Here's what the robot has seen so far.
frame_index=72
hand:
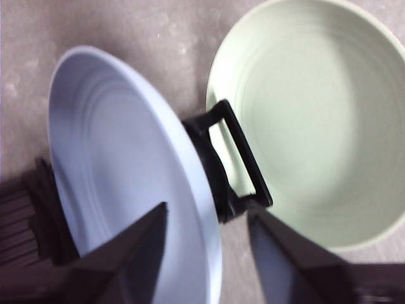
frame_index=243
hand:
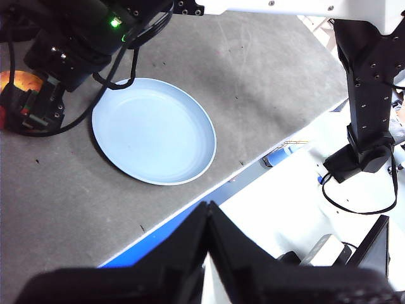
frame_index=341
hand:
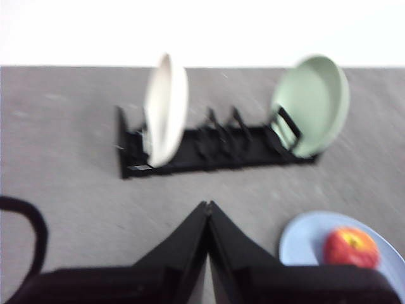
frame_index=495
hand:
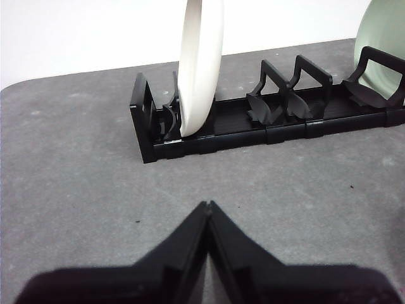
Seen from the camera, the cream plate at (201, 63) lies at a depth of 26.1 centimetres.
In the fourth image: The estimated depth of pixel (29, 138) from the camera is 43.6 centimetres.
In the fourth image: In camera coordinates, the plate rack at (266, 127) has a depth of 37.0 centimetres.
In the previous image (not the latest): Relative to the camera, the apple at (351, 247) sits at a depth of 40.6 centimetres.
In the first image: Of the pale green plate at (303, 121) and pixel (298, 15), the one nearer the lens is pixel (298, 15).
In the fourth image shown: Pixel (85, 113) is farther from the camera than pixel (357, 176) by 19.0 centimetres.
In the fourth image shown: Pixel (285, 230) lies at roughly 25.4 centimetres from the camera.
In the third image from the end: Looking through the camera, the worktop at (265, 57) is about 72.5 centimetres away.
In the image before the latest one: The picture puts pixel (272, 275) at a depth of 5.4 centimetres.
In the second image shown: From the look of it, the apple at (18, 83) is 34.4 centimetres from the camera.
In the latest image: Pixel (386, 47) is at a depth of 42.9 centimetres.
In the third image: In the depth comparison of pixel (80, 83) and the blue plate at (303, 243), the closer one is the blue plate at (303, 243).
